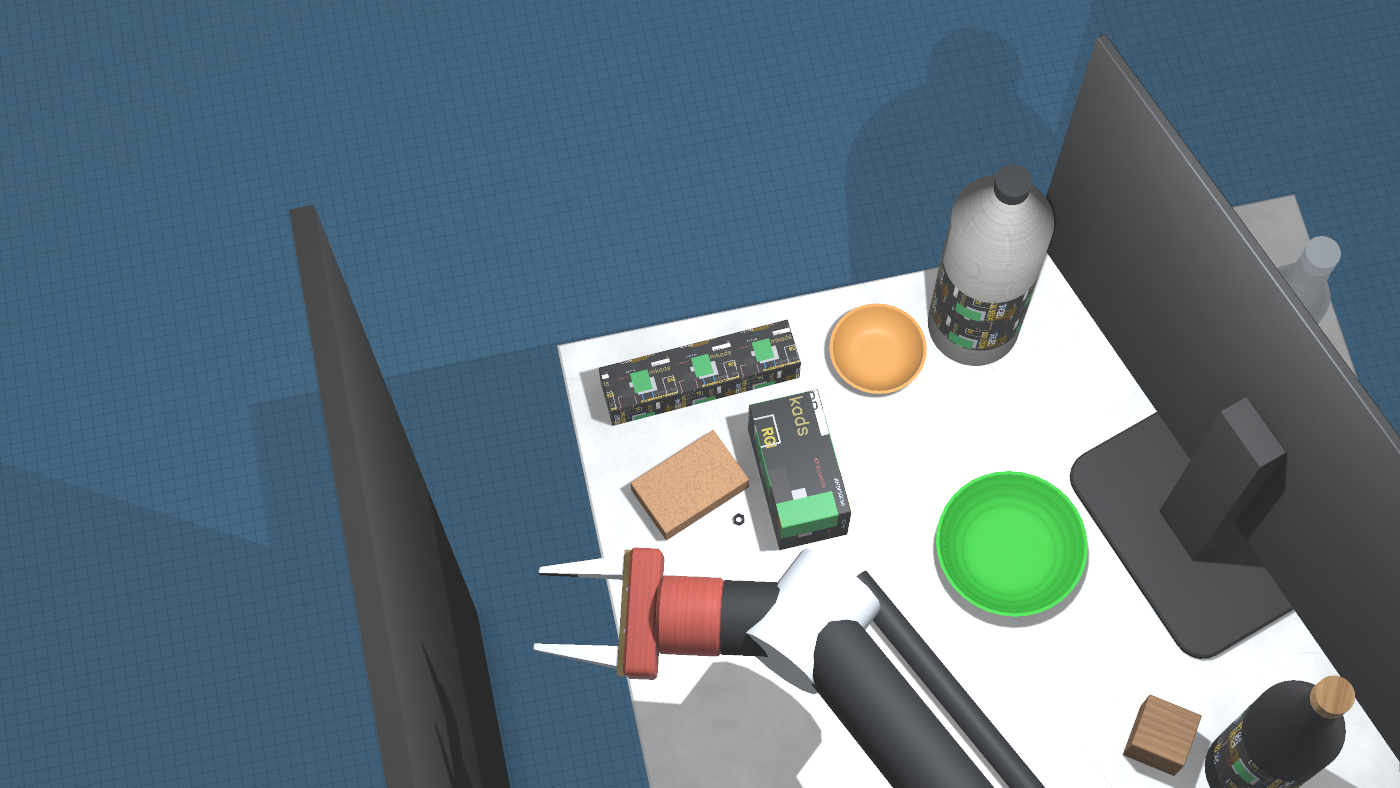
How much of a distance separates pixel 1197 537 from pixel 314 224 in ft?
2.714

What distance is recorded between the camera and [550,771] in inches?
113.46

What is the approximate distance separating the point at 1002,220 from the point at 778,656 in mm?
413

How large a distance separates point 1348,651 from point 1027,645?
0.943 feet

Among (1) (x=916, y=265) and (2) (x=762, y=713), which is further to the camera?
(1) (x=916, y=265)

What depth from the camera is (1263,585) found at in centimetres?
202.3

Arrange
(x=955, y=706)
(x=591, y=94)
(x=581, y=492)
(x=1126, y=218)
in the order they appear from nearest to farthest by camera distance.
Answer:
(x=1126, y=218)
(x=955, y=706)
(x=581, y=492)
(x=591, y=94)

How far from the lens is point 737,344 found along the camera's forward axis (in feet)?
6.813

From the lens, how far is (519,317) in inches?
122.20

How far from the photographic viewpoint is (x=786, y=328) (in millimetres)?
2082

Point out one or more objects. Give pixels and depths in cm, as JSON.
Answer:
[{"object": "bottle", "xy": [1282, 736], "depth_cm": 176.8}, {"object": "bowl", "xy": [878, 348], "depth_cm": 211.3}]

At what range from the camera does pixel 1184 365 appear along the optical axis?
189.0 centimetres

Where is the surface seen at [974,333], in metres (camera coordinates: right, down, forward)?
(0.251, -0.055, 2.036)

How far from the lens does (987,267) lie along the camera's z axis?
6.229 feet

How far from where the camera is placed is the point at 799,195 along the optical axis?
124.63 inches

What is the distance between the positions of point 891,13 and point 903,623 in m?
1.484

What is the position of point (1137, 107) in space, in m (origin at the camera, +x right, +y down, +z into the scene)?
(0.338, -0.221, 1.718)
